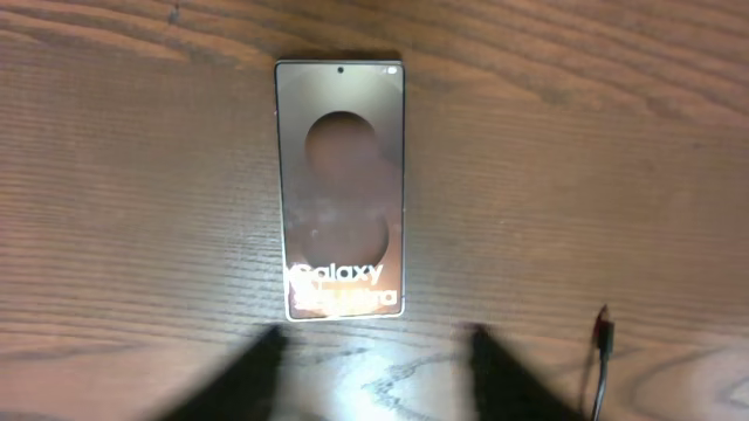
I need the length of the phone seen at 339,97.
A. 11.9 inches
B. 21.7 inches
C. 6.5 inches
C. 6.5 inches
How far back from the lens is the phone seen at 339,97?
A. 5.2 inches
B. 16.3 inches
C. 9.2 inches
C. 9.2 inches
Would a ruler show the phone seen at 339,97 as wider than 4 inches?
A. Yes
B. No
B. No
